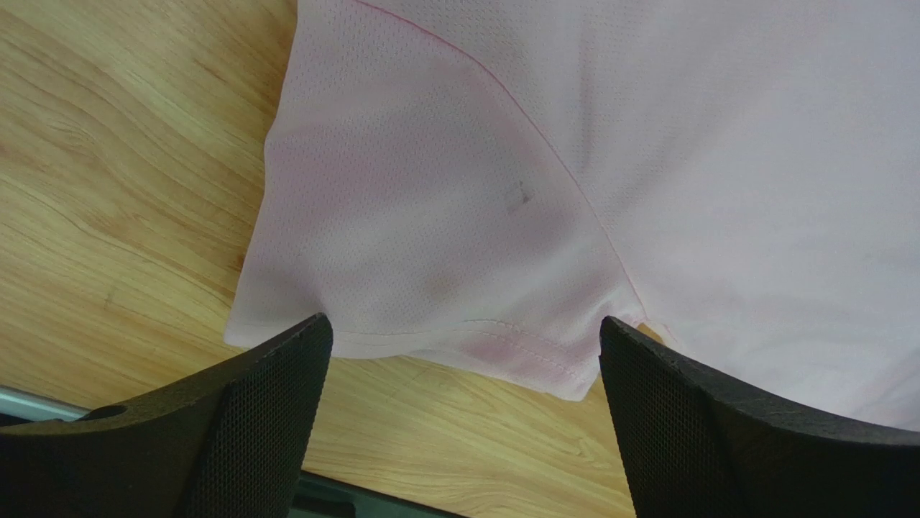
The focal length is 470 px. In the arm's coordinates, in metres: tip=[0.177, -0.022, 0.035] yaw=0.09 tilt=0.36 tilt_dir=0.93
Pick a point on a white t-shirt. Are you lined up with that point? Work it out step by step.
White t-shirt: at (554, 162)
Going straight down, the gripper lands at: (443, 266)
Error right in the image: about 0.040 m
Error up in the image: about 0.038 m
Image right, in the arm's axes = (cos(yaw), sin(yaw)) = (cos(0.09), sin(0.09)) = (0.996, 0.090)
Image up, in the arm's axes = (-sin(yaw), cos(yaw)) = (-0.090, 0.996)
Move = error right * image right + error up * image up = 0.040 * (0.996, 0.090) + 0.038 * (-0.090, 0.996) = (0.036, 0.041) m
Goal = tip + move = (0.177, -0.022) + (0.036, 0.041) = (0.213, 0.019) m
Distance to move = sqrt(0.036^2 + 0.041^2) = 0.055 m
Lined up (within 0.02 m)? 0.055 >= 0.02, so no
